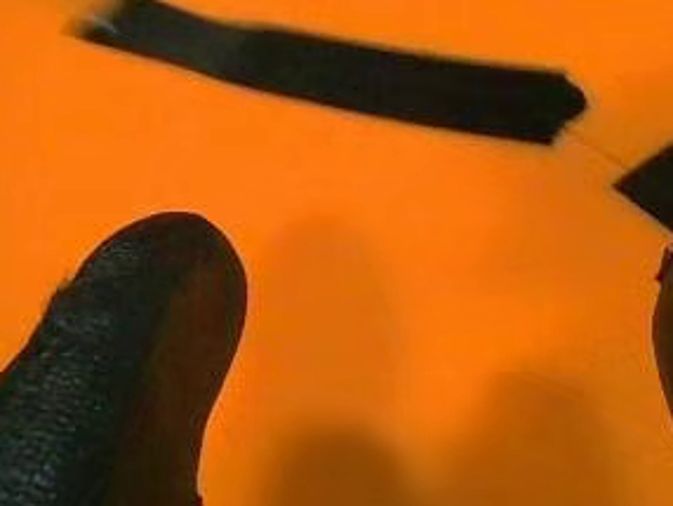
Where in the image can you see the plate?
[547,302]

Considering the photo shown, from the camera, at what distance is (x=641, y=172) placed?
0.487 ft

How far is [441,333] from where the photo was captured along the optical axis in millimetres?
130

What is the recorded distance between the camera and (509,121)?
16.0cm

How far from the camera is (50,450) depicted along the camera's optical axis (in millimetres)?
63

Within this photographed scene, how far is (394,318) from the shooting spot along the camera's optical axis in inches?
5.24

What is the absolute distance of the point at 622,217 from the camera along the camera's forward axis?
14.3 centimetres

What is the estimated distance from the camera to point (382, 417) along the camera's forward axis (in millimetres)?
121

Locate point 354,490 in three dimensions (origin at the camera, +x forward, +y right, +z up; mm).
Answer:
(114, 2, -28)

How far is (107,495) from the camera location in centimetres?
6.3

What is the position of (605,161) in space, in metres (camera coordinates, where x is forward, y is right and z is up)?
(0.152, 0.043, 0.015)

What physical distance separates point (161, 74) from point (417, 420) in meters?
0.091

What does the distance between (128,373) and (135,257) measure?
1.7 cm
